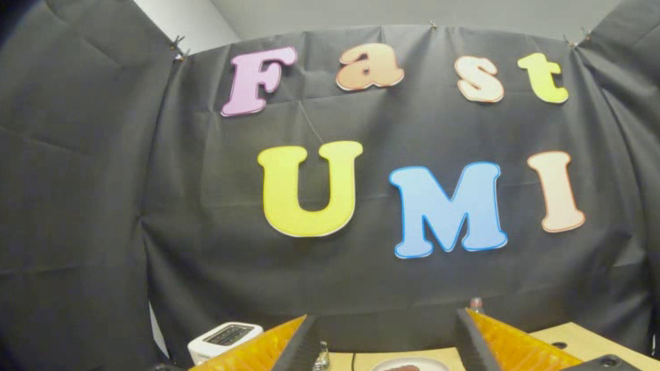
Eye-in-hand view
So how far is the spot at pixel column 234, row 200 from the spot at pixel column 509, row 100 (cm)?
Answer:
It comes to 113.0 cm.
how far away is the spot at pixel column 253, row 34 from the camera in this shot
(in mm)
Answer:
2622 mm from the camera.
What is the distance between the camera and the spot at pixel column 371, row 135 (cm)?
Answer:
I'd say 97.1 cm.
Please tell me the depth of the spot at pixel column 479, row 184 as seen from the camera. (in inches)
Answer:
Depth: 33.6 in.
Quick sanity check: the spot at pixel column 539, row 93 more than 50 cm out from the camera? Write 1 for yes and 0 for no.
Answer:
1
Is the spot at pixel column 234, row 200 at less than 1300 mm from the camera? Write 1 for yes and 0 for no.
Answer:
1
